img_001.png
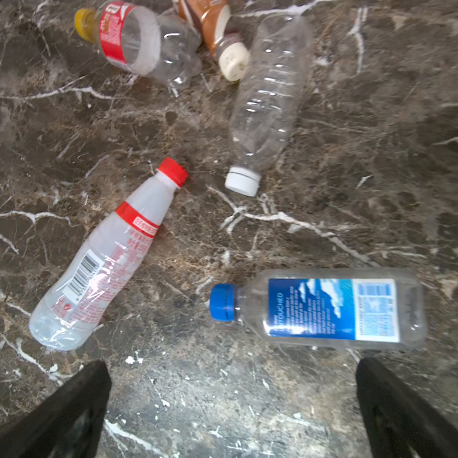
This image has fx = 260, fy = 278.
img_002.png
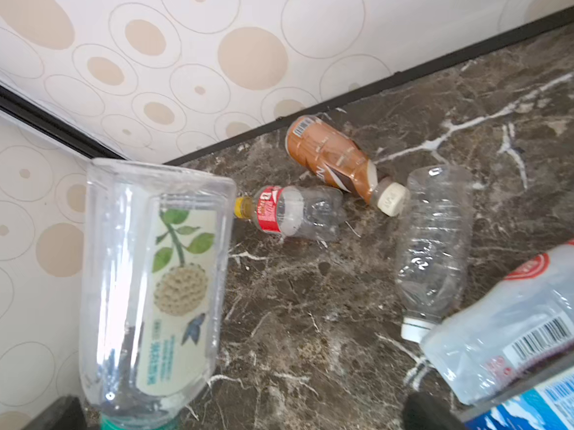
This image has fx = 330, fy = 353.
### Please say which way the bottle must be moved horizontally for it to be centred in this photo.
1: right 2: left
2

